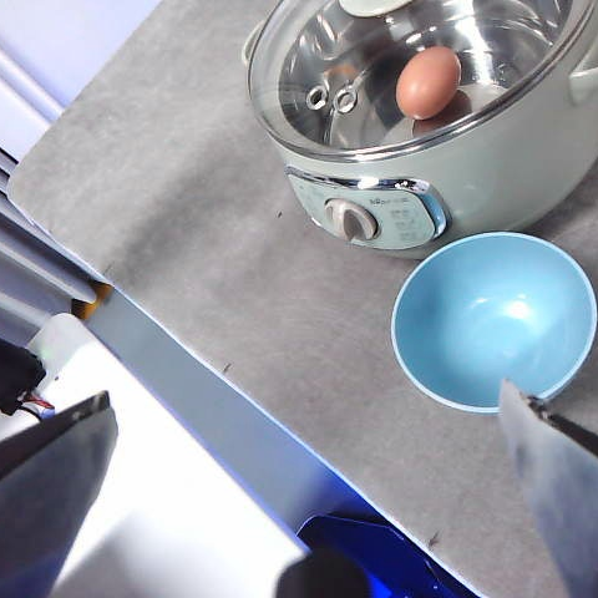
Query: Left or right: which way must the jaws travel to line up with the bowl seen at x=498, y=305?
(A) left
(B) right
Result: B
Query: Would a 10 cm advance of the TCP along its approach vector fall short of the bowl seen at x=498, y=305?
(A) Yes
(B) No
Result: A
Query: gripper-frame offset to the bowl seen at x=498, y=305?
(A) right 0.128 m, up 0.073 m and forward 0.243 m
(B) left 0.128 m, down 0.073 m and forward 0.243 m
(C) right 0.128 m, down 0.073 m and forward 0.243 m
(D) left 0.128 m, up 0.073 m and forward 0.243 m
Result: C
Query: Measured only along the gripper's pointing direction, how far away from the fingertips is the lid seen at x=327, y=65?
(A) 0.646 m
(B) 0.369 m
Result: B
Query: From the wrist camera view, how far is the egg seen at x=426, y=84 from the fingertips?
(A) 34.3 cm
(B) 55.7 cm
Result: A
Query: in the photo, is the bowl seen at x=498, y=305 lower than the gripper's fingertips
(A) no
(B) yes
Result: A
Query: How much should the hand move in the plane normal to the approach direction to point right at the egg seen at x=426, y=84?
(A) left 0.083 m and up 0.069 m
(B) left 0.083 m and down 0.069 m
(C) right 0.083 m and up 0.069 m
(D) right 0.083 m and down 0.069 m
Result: C
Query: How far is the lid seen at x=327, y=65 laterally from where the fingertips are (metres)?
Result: right 0.011 m
